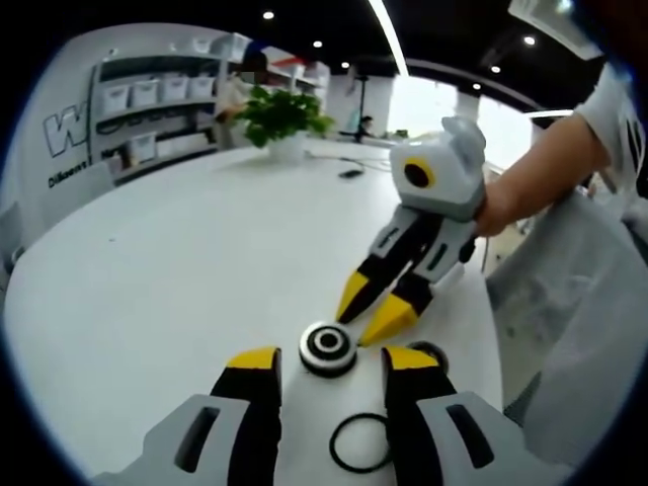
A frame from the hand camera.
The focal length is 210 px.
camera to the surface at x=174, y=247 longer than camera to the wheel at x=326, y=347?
yes
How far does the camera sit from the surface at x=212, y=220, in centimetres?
Around 33.0 cm.
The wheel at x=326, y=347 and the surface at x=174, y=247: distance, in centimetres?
Close to 25.9 cm.
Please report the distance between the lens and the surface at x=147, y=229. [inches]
Looks like 11.4 in.
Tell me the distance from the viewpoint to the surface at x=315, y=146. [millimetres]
It's about 1210 mm away.
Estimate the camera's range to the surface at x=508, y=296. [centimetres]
Roughly 20.9 cm.
